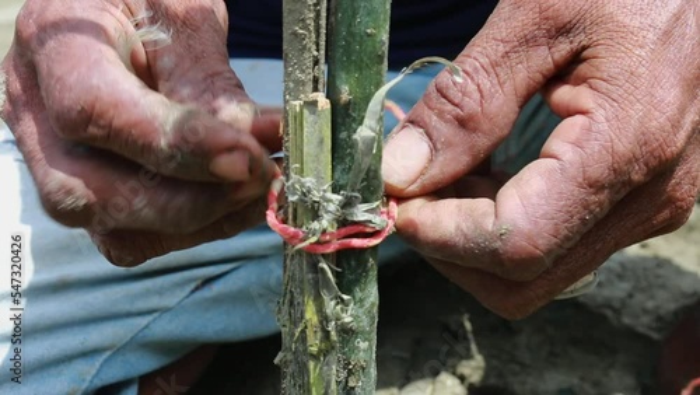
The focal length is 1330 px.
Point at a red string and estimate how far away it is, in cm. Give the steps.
Pixel: (345, 231)
Edges: (272, 229), (395, 206)
Span in pixels = √((395 - 272)² + (229 - 206)²) = 125 px
Actual span ≈ 3.2 cm
Distance from the camera = focal length · actual span / span in pixels = 1330 · 3.2 / 125 = 34.0 cm
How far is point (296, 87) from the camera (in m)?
0.333
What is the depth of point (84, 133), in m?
0.338
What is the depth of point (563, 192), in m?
0.358
